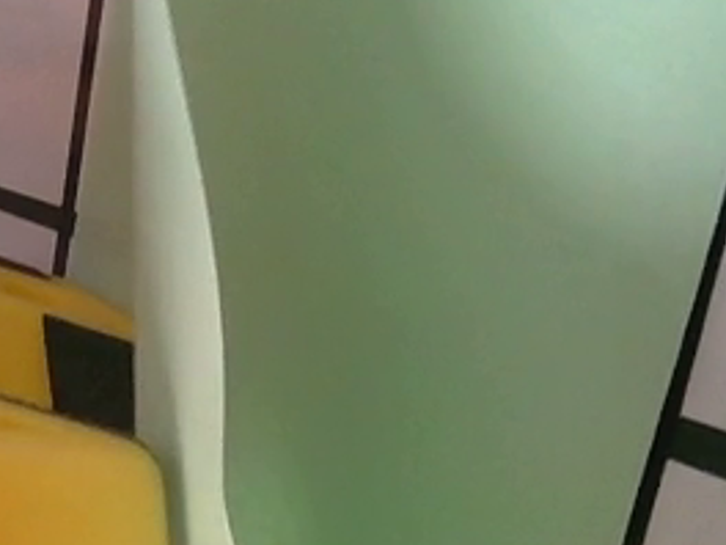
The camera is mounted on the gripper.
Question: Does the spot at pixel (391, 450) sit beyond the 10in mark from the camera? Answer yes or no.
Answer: No.

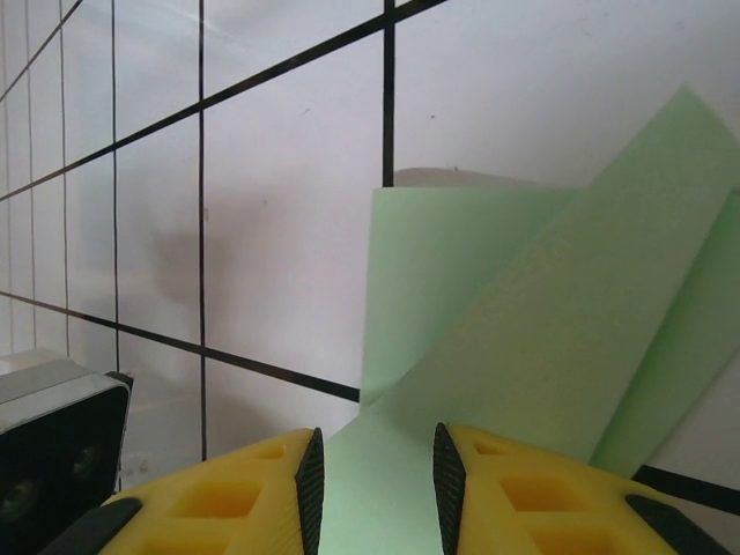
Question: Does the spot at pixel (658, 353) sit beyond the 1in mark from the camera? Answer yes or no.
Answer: Yes.

